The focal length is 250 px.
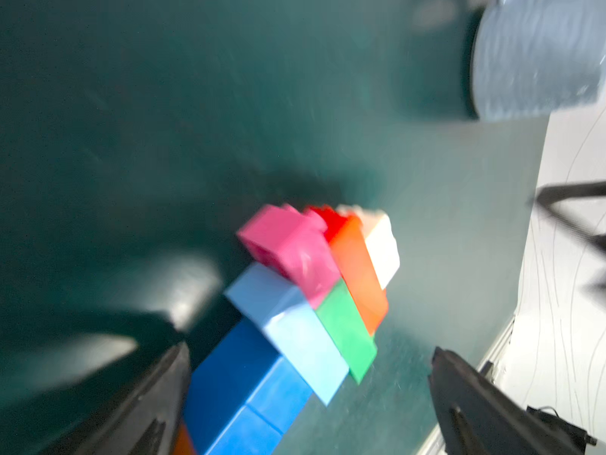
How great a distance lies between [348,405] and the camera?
0.19 meters

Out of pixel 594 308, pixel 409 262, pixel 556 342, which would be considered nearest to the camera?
pixel 409 262

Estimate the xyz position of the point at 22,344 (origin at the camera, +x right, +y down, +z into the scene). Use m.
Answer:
(-0.080, 0.031, 0.076)

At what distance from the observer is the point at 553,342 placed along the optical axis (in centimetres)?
57.2

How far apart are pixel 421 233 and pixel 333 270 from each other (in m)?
0.15

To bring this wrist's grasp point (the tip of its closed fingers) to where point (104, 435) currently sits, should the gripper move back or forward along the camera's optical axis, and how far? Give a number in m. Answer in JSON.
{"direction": "back", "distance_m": 0.035}

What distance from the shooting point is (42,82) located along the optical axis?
0.07 metres

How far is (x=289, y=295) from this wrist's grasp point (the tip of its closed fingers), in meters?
0.03

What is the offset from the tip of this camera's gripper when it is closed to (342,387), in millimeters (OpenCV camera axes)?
(25, 58, 86)

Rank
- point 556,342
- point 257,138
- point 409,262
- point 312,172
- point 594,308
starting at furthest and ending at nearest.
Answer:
point 556,342, point 594,308, point 409,262, point 312,172, point 257,138

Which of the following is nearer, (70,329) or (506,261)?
(70,329)

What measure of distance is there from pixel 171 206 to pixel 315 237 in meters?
0.05

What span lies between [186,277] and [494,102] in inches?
10.22

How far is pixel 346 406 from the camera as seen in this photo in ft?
0.63

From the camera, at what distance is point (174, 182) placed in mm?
92

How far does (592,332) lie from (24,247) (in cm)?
83.5

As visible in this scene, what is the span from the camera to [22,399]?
78mm

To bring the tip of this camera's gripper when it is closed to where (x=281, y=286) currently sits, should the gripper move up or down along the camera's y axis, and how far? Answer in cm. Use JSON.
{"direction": "up", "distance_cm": 2.7}

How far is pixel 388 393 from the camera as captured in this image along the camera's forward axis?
233 millimetres

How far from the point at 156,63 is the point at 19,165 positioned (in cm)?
4.6

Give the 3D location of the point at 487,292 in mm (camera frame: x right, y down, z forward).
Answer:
(297, 98, 402)

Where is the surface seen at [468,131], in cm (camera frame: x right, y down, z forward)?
(16.3, -8.9, 24.3)

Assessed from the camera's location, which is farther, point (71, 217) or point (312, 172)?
point (312, 172)

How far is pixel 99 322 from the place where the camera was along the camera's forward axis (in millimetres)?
86

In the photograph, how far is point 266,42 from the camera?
0.10 m

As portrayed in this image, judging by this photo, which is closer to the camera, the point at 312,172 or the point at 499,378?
the point at 312,172
